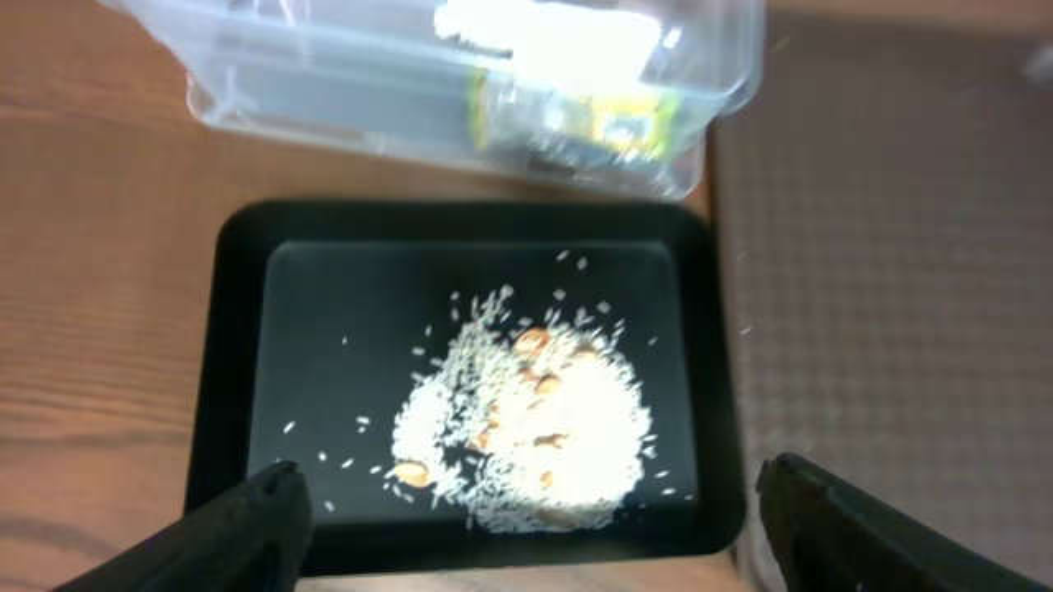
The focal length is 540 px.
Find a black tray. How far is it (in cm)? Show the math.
Location: (338, 270)
Edges: (201, 388), (729, 388)
Size in the image = 729 - 201 = 528 px
Real size ~ 28.1 cm
Distance from the camera = focal length * real size / size in the image = 540 * 28.1 / 528 = 28.7 cm
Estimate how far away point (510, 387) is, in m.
0.307
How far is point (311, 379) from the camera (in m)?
0.301
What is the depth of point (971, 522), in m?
0.309
